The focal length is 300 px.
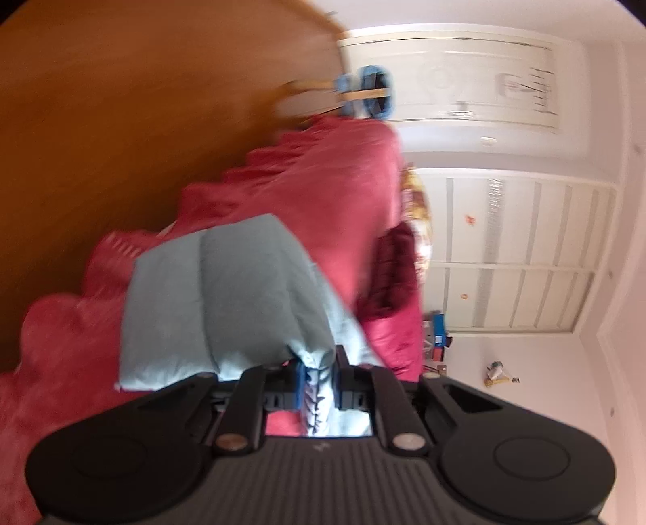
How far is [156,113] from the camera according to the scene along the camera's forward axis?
1.677 ft

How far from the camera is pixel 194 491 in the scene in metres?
0.04

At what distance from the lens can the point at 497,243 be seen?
2.10m

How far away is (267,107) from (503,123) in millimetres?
1987

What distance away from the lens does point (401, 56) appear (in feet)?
5.88

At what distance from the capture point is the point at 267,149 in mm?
650

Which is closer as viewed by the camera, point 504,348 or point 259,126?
point 259,126

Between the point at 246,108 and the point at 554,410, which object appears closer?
the point at 246,108

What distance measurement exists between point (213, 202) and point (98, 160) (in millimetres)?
270

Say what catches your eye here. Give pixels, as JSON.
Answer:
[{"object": "pale blue jacket", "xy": [218, 299]}]

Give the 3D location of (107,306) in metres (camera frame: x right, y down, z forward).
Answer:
(-0.190, 0.019, 0.221)

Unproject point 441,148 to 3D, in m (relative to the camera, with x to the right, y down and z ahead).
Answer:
(0.973, -1.091, 2.101)

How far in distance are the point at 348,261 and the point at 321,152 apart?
0.41 metres

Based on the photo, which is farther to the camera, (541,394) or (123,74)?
(541,394)

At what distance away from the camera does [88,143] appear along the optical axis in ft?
1.22

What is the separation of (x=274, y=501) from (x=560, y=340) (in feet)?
10.98

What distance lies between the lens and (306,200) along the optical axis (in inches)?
14.71

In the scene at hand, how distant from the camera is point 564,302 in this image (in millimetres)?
2185
